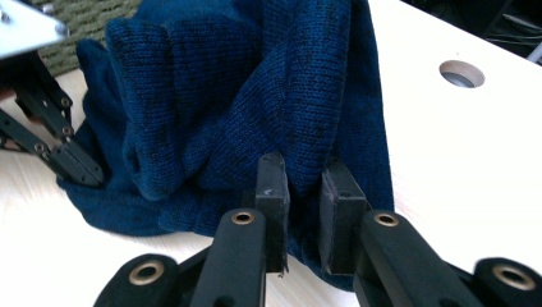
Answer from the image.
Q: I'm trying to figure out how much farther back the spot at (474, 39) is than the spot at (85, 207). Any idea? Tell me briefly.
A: About 14.4 centimeters.
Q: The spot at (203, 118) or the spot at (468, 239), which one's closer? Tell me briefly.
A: Going with the spot at (203, 118).
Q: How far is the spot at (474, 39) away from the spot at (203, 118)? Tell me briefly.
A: roughly 40.0 centimeters
